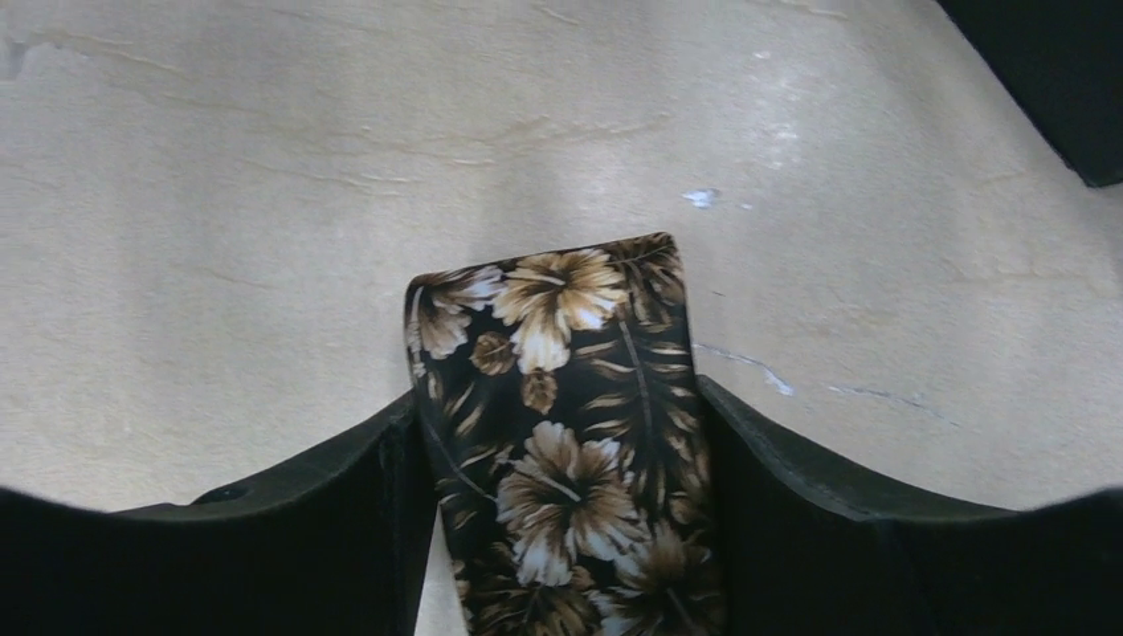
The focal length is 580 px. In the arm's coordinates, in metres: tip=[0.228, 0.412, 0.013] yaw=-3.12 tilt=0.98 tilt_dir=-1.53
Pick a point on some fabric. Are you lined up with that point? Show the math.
Fabric: pixel (551, 363)
Spot straight below the gripper: (566, 386)
Error right in the picture ~ -0.001 m
Error up in the picture ~ 0.005 m
Picture right, in the arm's axes = (cos(yaw), sin(yaw)) = (cos(-3.12), sin(-3.12)) = (-1.000, -0.022)
Picture up, in the arm's axes = (-sin(yaw), cos(yaw)) = (0.022, -1.000)
Move = error right * picture right + error up * picture up = -0.001 * (-1.000, -0.022) + 0.005 * (0.022, -1.000) = (0.001, -0.005) m
Target = tip + move = (0.228, 0.412) + (0.001, -0.005) = (0.229, 0.407) m
Length of the move = sqrt(0.001**2 + (-0.005)**2) = 0.005 m
Lined up (within 0.02 m)? 0.005 < 0.02, so yes
